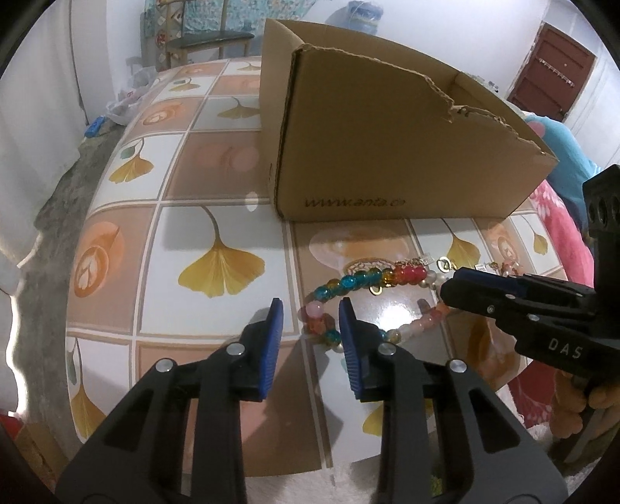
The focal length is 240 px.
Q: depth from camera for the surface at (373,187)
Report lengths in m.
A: Maybe 0.144m.
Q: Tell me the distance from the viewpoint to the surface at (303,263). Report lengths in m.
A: The depth is 0.149m.
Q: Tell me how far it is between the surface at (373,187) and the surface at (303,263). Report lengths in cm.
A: ~6.6cm
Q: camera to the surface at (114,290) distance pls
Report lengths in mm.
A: That's 110mm.
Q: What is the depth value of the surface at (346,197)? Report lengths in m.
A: 0.149m.
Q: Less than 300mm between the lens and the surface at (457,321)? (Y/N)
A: Y.
